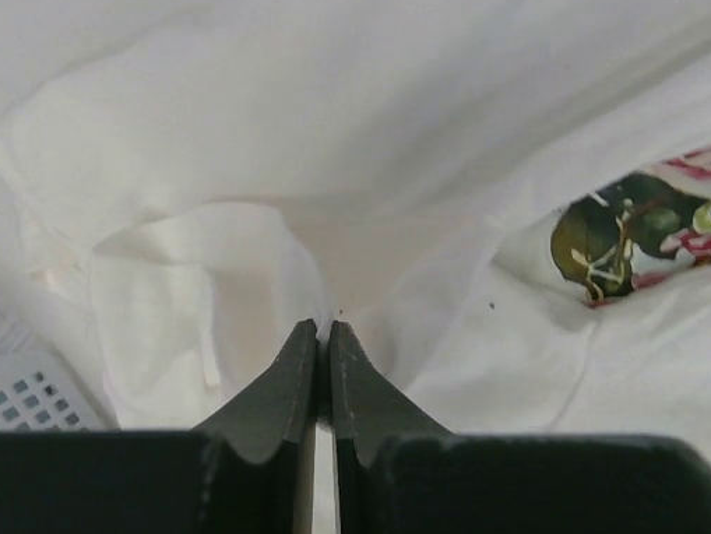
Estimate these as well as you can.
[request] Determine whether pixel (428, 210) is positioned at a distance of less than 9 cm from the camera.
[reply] No.
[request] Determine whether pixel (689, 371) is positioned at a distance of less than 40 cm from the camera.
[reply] Yes.
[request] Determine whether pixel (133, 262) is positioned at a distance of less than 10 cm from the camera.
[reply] No.
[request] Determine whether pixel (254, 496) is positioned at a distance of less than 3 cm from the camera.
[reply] No.
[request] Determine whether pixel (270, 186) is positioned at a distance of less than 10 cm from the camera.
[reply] No.
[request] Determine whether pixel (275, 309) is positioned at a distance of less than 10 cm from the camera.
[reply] No.
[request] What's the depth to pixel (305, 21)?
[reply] About 18.0 cm.
